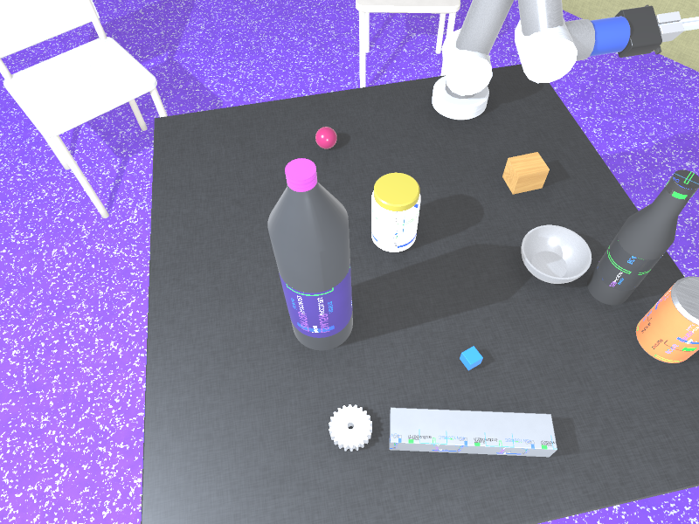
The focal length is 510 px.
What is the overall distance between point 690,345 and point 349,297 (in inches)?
17.21

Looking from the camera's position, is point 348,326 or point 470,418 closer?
point 470,418

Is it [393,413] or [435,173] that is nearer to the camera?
[393,413]

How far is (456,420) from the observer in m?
0.623

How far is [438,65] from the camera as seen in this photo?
8.661ft

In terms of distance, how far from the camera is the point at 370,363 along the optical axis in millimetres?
706

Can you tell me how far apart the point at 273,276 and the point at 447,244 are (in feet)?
0.926

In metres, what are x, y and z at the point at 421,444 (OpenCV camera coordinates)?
(0.086, 0.218, 0.610)

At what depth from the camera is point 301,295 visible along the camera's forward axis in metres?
0.601

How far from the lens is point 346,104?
1.030 m

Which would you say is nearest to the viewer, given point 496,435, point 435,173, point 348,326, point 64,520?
point 496,435

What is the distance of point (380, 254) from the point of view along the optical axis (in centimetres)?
81.3

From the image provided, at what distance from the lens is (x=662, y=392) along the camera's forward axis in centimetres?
67.2

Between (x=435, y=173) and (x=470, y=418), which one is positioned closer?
(x=470, y=418)

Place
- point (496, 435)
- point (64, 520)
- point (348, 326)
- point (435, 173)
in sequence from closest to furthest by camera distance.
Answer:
point (496, 435) → point (348, 326) → point (435, 173) → point (64, 520)

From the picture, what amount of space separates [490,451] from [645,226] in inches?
13.20

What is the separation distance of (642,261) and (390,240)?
34.2 cm

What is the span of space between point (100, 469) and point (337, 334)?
1.223 m

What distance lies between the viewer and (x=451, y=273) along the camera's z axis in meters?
0.788

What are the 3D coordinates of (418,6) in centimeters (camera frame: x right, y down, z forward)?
(28.4, -105.9, 211.2)

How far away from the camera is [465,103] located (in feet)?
3.174

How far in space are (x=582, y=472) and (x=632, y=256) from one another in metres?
0.278

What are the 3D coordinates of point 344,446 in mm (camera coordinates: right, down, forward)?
(-6, 227, 627)
